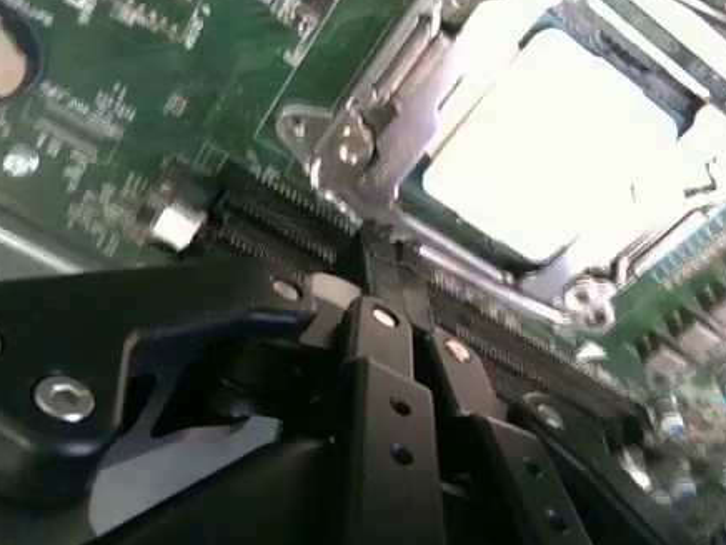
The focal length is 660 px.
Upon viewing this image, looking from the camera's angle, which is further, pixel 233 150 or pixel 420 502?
pixel 233 150

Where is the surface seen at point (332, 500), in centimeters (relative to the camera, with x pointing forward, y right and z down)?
(7.3, -0.3, 2.6)

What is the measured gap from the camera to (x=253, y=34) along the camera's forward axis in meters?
0.14

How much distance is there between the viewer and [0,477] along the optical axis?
0.210 feet

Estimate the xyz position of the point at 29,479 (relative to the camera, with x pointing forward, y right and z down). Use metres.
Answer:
(0.064, -0.034, 0.021)

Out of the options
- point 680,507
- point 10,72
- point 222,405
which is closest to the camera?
point 222,405

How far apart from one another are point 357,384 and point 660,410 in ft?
0.45

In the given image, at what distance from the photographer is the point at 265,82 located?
14.7 cm

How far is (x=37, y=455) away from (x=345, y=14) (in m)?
0.11

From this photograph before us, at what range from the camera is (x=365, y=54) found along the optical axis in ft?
0.47

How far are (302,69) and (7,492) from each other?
4.19 inches

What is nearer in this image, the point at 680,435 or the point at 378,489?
the point at 378,489

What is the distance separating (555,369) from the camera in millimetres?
189

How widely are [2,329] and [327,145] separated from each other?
90mm

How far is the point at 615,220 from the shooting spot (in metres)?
0.16

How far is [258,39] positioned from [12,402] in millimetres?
100

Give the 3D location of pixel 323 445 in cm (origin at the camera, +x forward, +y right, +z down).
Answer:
(8.7, -0.5, 2.3)

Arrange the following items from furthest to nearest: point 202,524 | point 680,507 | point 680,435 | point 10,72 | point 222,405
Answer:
point 680,507, point 680,435, point 10,72, point 222,405, point 202,524

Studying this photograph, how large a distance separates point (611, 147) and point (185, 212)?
93mm

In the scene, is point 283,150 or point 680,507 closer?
point 283,150

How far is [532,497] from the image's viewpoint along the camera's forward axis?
0.280ft

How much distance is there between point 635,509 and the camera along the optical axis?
0.324ft

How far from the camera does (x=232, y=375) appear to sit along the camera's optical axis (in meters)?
0.10
